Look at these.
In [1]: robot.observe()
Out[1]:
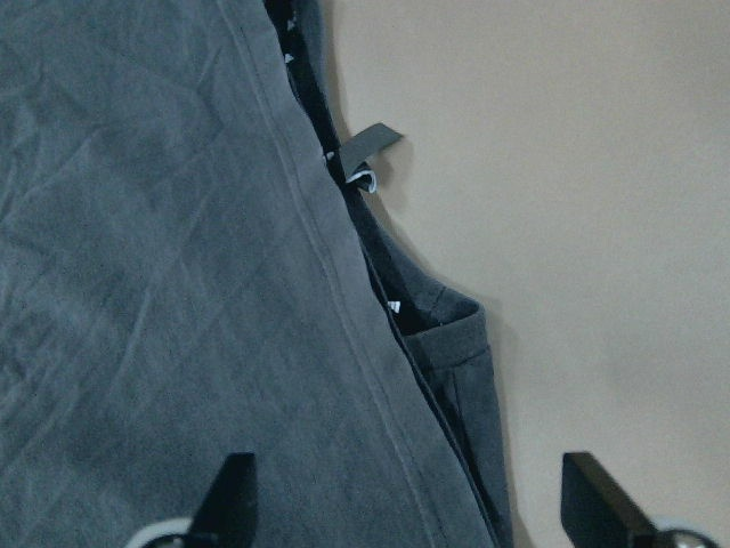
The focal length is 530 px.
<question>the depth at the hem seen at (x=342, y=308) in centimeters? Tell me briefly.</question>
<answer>The depth is 22.2 cm.</answer>
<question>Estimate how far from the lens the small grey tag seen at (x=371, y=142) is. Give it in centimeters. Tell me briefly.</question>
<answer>Roughly 24.7 cm.</answer>
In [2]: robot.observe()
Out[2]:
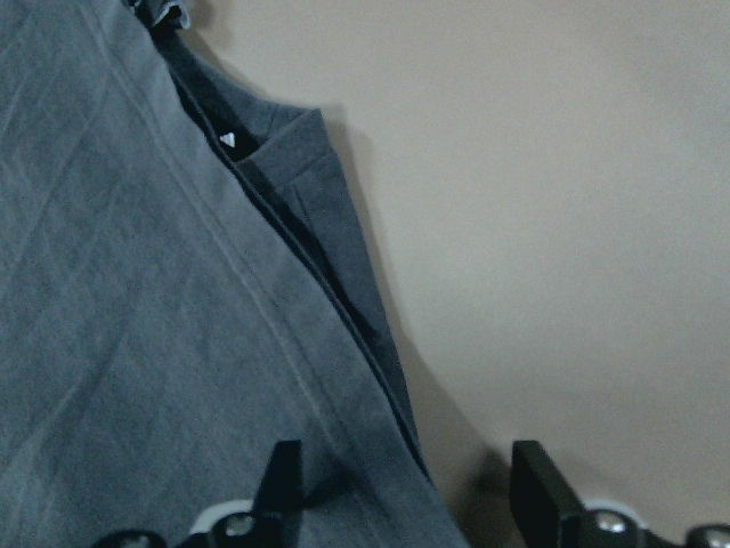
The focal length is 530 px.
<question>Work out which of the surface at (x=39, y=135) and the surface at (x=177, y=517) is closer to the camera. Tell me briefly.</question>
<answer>Closer: the surface at (x=177, y=517)</answer>
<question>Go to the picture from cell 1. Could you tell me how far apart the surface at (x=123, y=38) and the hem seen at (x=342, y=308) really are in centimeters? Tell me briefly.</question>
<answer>Approximately 19.2 cm.</answer>
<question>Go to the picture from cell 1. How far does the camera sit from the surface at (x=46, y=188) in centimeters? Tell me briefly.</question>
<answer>It's about 27.1 cm away.</answer>
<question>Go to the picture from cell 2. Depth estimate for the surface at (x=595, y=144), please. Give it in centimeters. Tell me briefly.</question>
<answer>I'd say 16.3 cm.</answer>
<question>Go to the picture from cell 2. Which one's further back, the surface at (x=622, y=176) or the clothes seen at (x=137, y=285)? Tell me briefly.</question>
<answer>The farther one is the clothes seen at (x=137, y=285).</answer>
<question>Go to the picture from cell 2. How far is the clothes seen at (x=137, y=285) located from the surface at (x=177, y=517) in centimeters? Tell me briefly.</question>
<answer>About 8.3 cm, straight-line.</answer>
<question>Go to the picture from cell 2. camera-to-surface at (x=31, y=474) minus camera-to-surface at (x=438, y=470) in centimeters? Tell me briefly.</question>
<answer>It's 3.7 cm deeper.</answer>
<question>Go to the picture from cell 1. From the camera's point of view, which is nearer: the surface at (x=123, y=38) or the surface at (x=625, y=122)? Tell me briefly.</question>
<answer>The surface at (x=625, y=122) is closer to the camera.</answer>
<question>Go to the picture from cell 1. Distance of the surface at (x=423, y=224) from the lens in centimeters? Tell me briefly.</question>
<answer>Looks like 23.6 cm.</answer>
